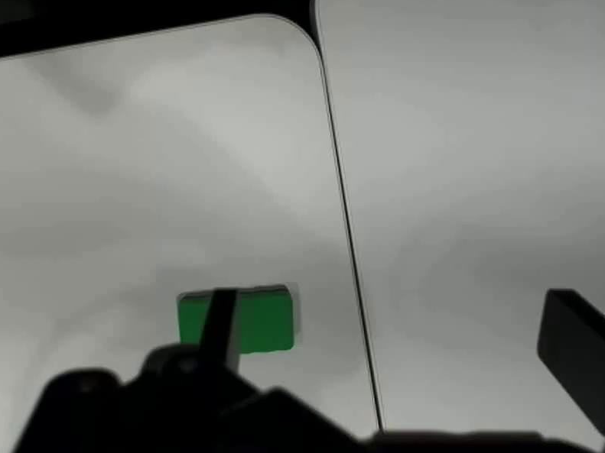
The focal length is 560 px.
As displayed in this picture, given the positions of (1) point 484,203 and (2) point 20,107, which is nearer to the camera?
(2) point 20,107

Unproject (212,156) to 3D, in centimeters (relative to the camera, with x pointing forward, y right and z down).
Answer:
(48.9, -7.9, -6.1)

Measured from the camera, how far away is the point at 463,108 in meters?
0.526

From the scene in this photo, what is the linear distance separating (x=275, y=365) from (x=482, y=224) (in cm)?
24.4

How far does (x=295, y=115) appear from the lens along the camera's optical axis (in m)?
0.497

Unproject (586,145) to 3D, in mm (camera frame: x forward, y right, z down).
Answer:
(559, 275, -78)

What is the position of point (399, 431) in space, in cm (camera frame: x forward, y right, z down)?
(58.1, 10.1, 21.4)

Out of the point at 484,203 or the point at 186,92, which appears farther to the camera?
the point at 484,203

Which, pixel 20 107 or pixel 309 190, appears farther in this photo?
pixel 309 190

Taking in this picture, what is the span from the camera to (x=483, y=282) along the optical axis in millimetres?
568

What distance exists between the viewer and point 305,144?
1.654ft

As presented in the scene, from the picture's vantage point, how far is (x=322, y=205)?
1.702 feet

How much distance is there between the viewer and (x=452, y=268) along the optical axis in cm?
55.8

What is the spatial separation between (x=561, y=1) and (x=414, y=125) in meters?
0.171

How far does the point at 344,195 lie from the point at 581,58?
0.256m

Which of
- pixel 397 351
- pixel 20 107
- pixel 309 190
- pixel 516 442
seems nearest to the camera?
pixel 516 442

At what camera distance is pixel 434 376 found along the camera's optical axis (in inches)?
22.86

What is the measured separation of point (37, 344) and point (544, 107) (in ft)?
1.689

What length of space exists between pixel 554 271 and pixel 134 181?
1.388ft

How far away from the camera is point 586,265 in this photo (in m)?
0.587

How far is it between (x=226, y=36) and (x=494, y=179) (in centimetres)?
28.3

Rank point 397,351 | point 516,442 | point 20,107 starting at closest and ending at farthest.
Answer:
point 516,442 < point 20,107 < point 397,351

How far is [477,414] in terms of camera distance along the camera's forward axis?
60.0cm
